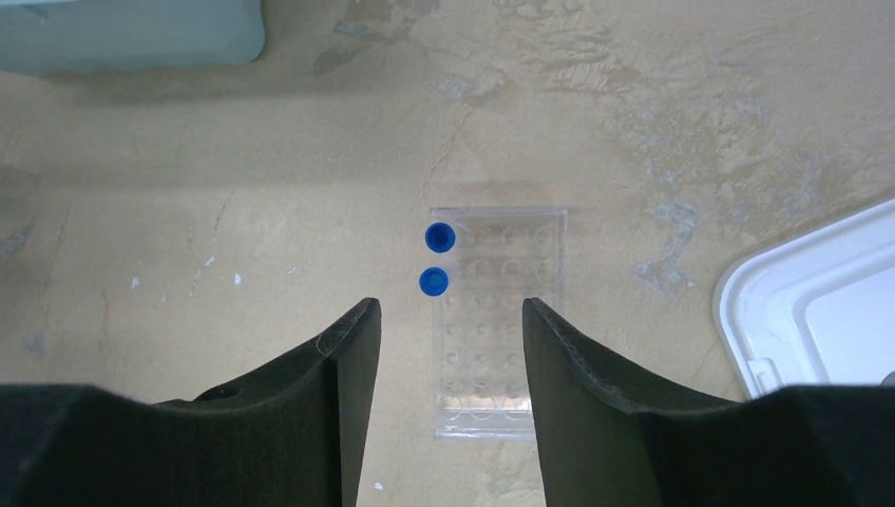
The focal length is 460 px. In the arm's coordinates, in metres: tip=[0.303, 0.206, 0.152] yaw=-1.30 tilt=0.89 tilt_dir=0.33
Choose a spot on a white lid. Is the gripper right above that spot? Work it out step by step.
White lid: pixel (803, 296)
Where the gripper would land: (468, 284)
Error right in the image ≈ 0.196 m
Error up in the image ≈ -0.007 m
Image right, in the arm's axes = (cos(yaw), sin(yaw)) = (cos(-1.30), sin(-1.30)) = (0.267, -0.964)
Image up, in the arm's axes = (-sin(yaw), cos(yaw)) = (0.964, 0.267)
Move = error right · image right + error up · image up = 0.196 · (0.267, -0.964) + (-0.007) · (0.964, 0.267) = (0.046, -0.191) m
Target = tip + move = (0.303, 0.206) + (0.046, -0.191) = (0.349, 0.015) m
Length of the move = √(0.046² + (-0.191)²) = 0.196 m
Lined up (within 0.02 m)? 0.196 ≥ 0.02, so no
